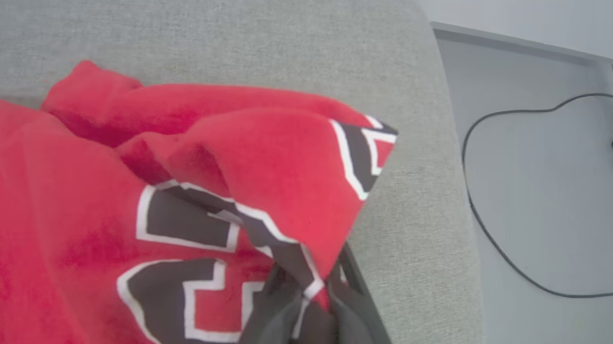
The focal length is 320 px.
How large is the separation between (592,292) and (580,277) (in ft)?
0.130

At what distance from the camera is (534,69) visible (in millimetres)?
764

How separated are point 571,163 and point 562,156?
0.029 meters

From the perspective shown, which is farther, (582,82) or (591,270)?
(582,82)

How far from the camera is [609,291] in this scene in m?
0.628

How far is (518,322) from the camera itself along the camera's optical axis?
1.864 feet

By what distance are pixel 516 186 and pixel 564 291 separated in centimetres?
22.7

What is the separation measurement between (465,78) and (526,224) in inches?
13.25

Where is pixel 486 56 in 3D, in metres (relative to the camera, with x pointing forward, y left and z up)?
(0.743, -0.418, 0.268)

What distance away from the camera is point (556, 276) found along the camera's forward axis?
0.612 meters

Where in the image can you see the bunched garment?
[54, 216]

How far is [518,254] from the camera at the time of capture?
607 millimetres

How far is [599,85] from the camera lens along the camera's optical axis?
80.2 cm

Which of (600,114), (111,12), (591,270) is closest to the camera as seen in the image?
(111,12)

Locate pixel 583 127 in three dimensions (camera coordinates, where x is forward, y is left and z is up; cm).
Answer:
(74.7, -66.3, 10.8)

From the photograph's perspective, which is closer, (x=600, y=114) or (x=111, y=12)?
(x=111, y=12)

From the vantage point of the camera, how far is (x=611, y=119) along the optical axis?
778 millimetres

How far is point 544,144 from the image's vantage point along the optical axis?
0.704 meters
